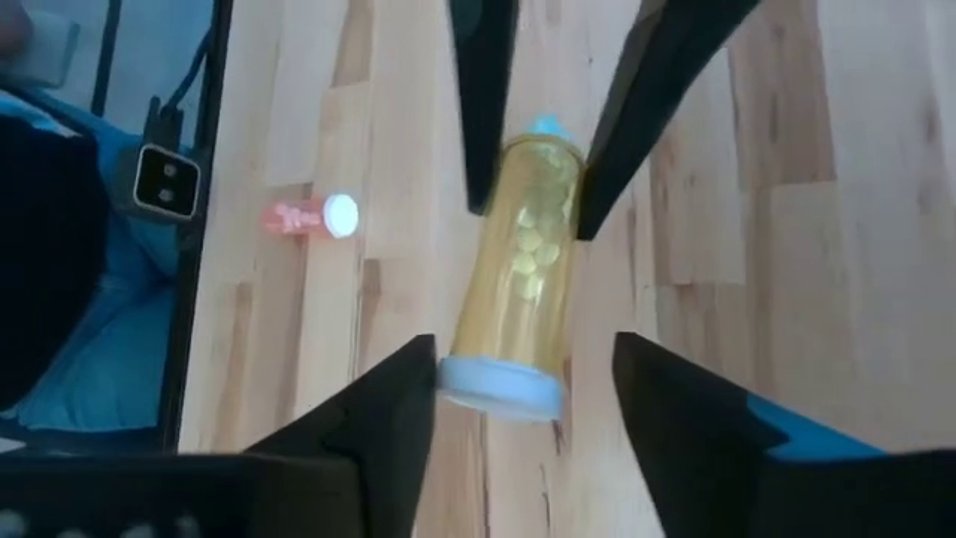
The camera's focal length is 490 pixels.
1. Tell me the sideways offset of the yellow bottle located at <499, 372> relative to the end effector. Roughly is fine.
left 8 mm
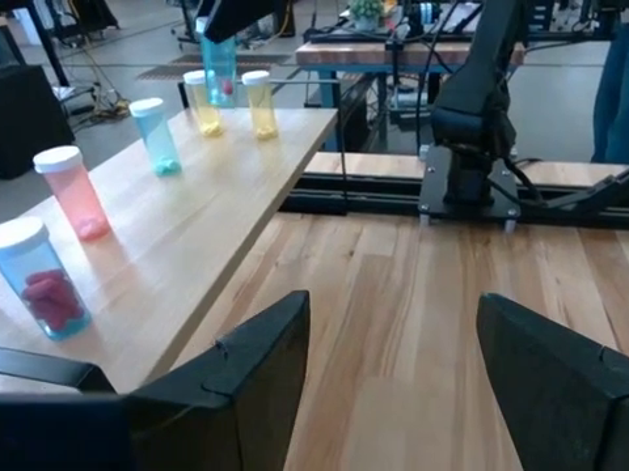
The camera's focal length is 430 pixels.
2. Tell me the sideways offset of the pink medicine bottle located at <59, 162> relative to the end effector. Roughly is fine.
left 201 mm
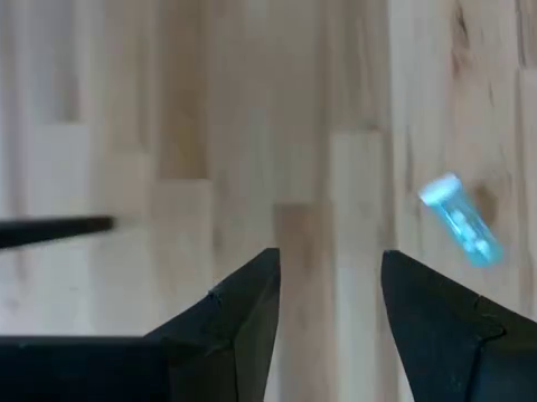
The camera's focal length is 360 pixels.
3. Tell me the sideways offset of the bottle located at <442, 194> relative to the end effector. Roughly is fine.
right 87 mm
